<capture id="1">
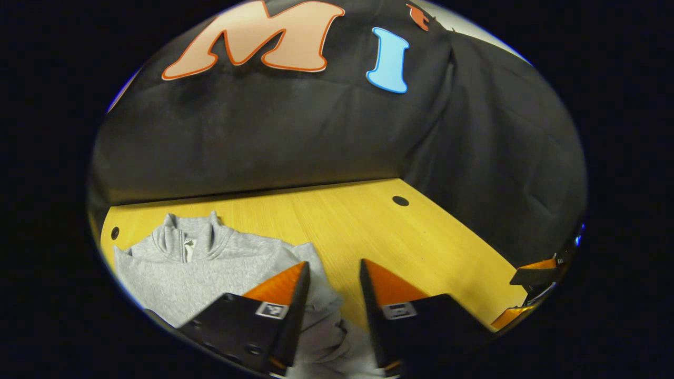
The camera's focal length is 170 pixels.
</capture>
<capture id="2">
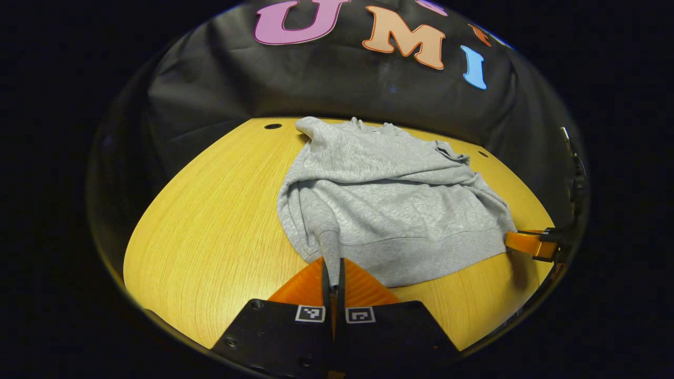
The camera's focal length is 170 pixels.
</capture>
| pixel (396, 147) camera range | 33 centimetres |
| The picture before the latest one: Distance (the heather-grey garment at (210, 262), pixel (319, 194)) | 29 centimetres |
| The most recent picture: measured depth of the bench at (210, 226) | 16 centimetres |
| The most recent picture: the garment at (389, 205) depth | 21 centimetres |
